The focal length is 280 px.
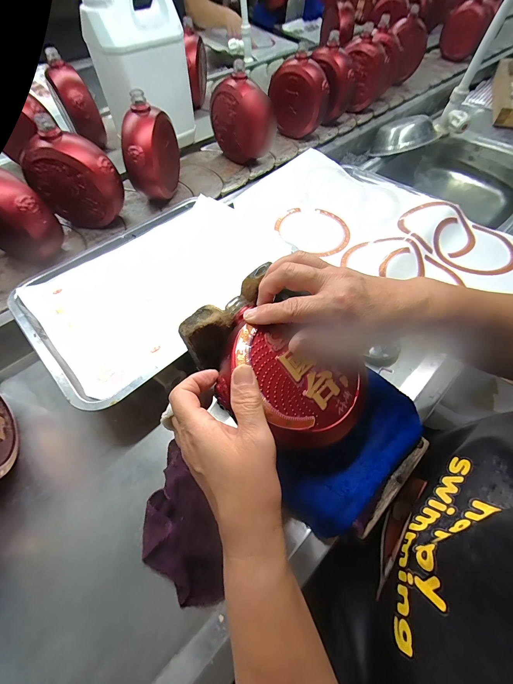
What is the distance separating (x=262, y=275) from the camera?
284 millimetres

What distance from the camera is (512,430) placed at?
229 mm

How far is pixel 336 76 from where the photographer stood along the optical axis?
2.243 feet

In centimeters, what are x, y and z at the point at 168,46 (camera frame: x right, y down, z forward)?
(-15.8, -53.0, 50.7)

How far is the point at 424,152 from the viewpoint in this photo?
715mm

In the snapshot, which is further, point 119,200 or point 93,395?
point 119,200

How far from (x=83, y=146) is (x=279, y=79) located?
50.3 cm

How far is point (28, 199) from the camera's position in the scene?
38.3 cm

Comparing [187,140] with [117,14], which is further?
[187,140]

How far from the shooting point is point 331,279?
0.759 feet

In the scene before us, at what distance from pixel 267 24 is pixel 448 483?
2.143 meters

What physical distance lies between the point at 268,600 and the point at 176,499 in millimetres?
133

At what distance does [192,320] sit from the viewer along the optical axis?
0.257 meters

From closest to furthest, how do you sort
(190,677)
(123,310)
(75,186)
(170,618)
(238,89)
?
1. (190,677)
2. (170,618)
3. (123,310)
4. (75,186)
5. (238,89)

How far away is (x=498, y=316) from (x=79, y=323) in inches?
18.31

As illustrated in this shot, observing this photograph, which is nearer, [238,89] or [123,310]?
[123,310]

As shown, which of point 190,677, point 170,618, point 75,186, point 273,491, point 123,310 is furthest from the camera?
point 75,186

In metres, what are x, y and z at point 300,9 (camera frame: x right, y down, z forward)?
(0.196, -1.484, 1.262)

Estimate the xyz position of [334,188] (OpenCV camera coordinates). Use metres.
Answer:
(0.179, -0.353, 0.650)

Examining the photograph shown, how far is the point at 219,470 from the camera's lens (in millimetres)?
192

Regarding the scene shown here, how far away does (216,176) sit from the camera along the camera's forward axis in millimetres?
614

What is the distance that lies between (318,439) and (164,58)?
69.9 centimetres

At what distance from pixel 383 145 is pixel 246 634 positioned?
89.9cm
